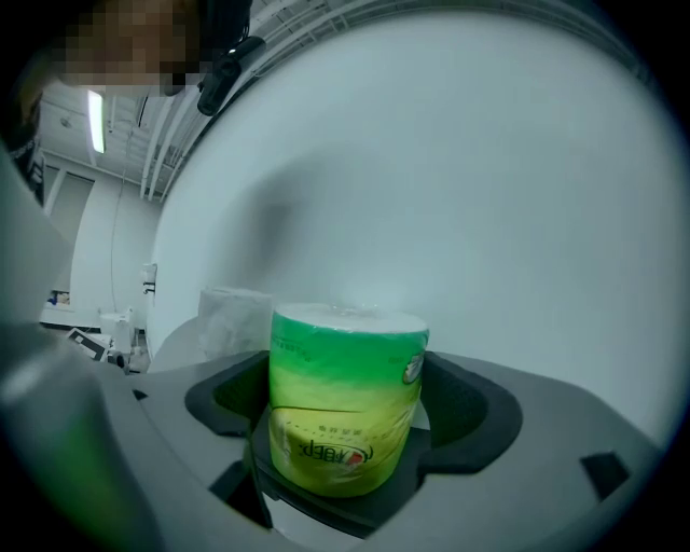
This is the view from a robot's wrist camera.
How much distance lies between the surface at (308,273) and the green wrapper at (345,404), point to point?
approximately 0.135m
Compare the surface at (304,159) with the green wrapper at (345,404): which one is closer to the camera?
the green wrapper at (345,404)
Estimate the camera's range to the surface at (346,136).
approximately 0.177m
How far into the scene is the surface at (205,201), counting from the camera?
approximately 0.391m
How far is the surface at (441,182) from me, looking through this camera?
approximately 0.123m
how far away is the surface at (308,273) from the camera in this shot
approximately 0.171m
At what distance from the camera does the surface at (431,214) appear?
approximately 0.124m
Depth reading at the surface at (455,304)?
approximately 0.109m
